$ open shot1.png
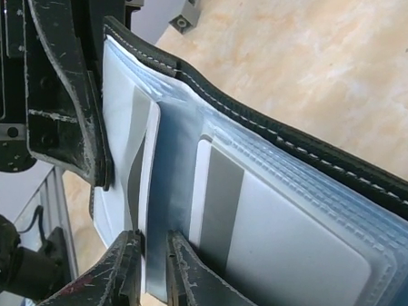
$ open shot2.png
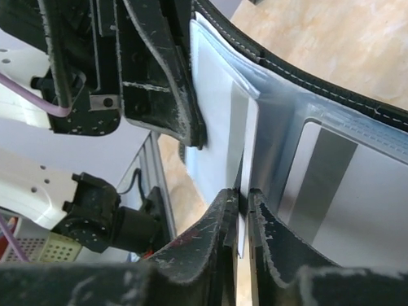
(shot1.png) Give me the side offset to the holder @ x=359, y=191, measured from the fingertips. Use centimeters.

5.5 centimetres to the right

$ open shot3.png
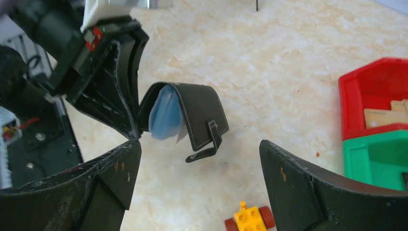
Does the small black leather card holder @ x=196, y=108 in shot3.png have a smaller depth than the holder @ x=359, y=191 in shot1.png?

nope

